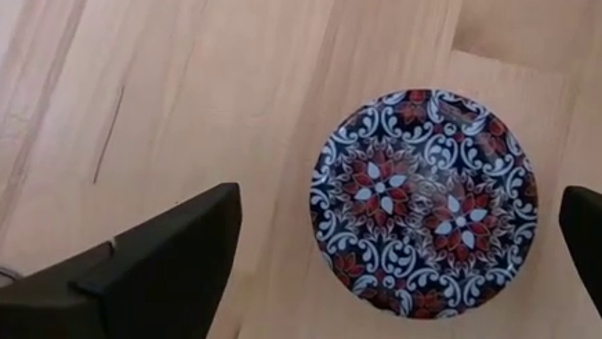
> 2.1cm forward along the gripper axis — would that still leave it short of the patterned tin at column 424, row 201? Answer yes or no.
No
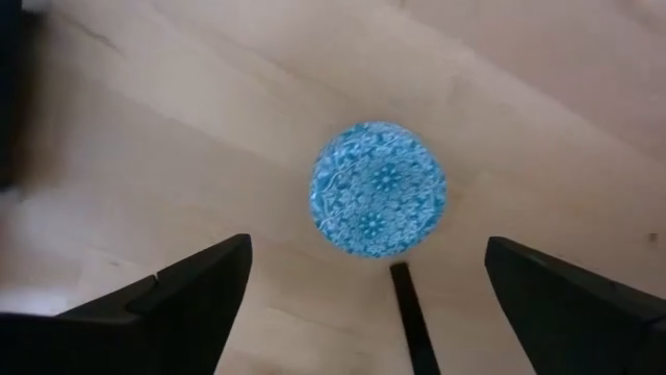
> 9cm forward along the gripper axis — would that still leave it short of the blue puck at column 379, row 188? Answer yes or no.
No
